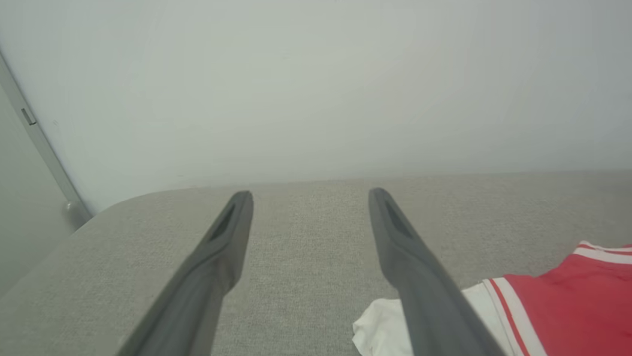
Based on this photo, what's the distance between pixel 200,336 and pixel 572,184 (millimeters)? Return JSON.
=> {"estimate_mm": 485}
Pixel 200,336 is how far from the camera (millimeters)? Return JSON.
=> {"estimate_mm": 65}
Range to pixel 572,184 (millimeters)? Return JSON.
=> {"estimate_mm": 374}
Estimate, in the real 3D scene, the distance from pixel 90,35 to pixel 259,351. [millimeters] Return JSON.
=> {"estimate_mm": 626}
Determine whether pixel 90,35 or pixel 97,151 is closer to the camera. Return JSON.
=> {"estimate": "pixel 90,35"}
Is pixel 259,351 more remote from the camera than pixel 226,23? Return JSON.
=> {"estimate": false}
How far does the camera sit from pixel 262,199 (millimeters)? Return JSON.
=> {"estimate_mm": 422}
